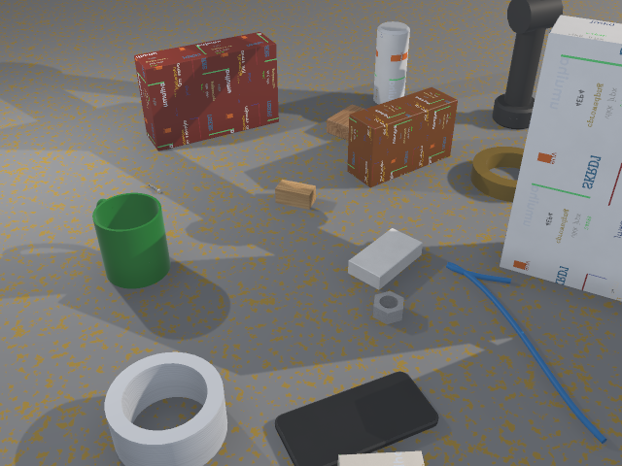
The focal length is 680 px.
**Question:** What's the distance from my viewpoint to the box near column 619, row 161 in centimetres? No need to be exact. Format: JSON
**Answer:** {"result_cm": 69}

**Question:** What's the distance to point column 239, row 104 from the camera position in centimetres? No need to be exact. Format: JSON
**Answer:** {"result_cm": 107}

**Question:** depth check: point column 431, row 127 vs the mug near column 133, row 247, which is farther
Format: JSON
**Answer:** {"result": "point column 431, row 127"}

**Question:** Of point column 409, row 106 and point column 68, row 403, which lies nearer to the camera? Format: JSON
**Answer:** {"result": "point column 68, row 403"}

**Question:** How much distance separates the camera from point column 487, row 209 in centimetres? No need to be exact. Format: JSON
**Answer:** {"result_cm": 92}

**Question:** If I'm looking through this camera, how far away is point column 609, row 255 in centimetres? No need to be exact. Format: JSON
**Answer:** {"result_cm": 75}

**Question:** What depth does the camera see point column 152, row 144 at in centimetres? No need to be exact. Format: JSON
**Answer:** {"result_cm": 107}

